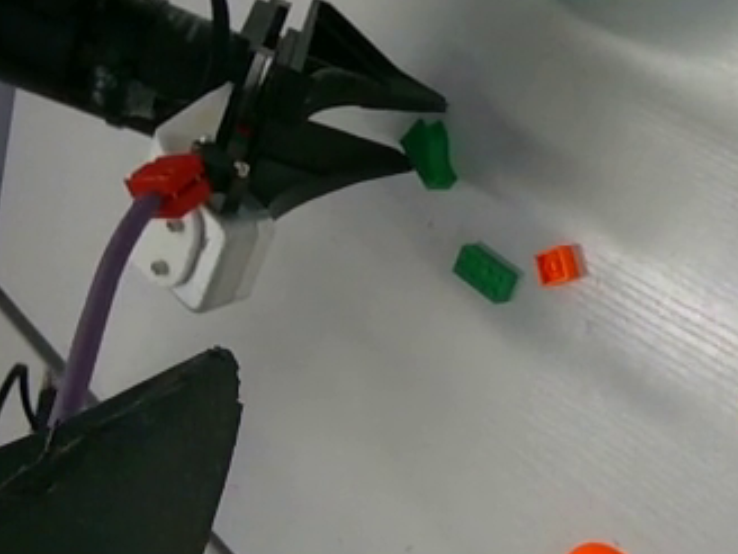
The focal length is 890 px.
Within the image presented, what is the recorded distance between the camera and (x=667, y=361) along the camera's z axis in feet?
1.203

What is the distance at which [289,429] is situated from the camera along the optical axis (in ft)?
1.854

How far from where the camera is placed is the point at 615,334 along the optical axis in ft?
1.265

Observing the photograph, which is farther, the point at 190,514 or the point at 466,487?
the point at 466,487

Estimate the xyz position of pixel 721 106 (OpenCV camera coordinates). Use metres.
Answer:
(0.142, -0.069, 0.341)

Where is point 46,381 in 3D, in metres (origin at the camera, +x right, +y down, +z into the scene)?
(-0.265, 0.087, 0.793)

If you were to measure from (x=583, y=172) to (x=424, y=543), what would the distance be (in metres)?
0.223

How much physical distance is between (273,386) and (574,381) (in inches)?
9.06

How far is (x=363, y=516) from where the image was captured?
1.704ft

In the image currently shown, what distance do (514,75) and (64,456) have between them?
35.0cm

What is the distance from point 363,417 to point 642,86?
0.249 meters

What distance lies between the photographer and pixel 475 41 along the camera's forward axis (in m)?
0.434

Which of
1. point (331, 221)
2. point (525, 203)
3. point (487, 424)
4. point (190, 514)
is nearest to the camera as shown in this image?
point (190, 514)

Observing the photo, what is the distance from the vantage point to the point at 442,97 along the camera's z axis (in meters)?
0.436

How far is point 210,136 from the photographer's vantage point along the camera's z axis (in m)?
0.347

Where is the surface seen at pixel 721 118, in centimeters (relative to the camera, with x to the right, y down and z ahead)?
(14.3, -6.5, 34.1)

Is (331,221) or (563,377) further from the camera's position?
(331,221)

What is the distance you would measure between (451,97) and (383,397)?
0.169m

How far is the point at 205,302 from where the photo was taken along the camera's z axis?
0.327 m

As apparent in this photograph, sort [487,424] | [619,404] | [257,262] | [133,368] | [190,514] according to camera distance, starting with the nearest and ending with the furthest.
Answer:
[190,514]
[257,262]
[619,404]
[487,424]
[133,368]

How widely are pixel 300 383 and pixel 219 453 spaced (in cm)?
41.0

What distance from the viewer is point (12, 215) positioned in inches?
33.10

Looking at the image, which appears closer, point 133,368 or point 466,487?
point 466,487
